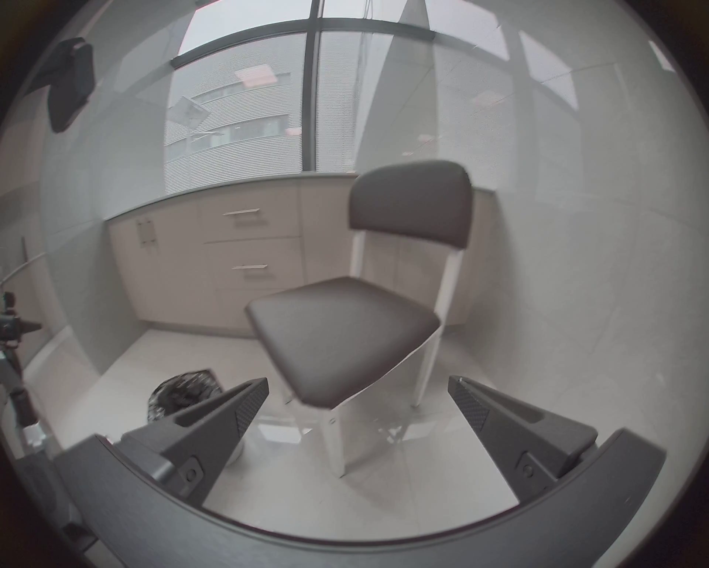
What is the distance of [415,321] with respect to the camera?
39.0 cm

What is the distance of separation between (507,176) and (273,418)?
126.8 centimetres

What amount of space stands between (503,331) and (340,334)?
0.708 meters

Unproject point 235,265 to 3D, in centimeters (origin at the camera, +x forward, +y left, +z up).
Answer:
(74.0, 51.4, 8.1)

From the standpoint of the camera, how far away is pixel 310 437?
0.524m

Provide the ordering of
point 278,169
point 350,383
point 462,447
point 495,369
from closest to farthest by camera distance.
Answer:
point 350,383 < point 462,447 < point 495,369 < point 278,169

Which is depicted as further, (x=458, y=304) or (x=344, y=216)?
(x=458, y=304)

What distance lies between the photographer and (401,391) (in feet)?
2.307

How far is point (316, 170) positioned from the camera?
101.1 centimetres

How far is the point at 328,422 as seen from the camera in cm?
25.7

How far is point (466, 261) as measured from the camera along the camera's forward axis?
2.572 ft

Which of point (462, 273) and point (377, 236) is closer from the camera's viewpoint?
point (377, 236)

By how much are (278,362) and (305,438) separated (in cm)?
44.8

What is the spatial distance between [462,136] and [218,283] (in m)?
1.423

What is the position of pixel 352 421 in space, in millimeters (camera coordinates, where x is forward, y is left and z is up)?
(590, 7, -482)

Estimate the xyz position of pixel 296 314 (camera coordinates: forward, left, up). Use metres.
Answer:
(0.411, 0.129, -0.065)

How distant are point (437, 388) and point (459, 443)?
249 millimetres

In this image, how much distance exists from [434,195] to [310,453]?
2.623 ft

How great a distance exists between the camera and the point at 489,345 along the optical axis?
0.728m

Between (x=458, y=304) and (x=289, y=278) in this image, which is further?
(x=458, y=304)

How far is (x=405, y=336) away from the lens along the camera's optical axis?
0.341 metres

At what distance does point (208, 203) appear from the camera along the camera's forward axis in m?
0.620

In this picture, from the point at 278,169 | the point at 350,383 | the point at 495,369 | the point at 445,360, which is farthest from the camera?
the point at 278,169
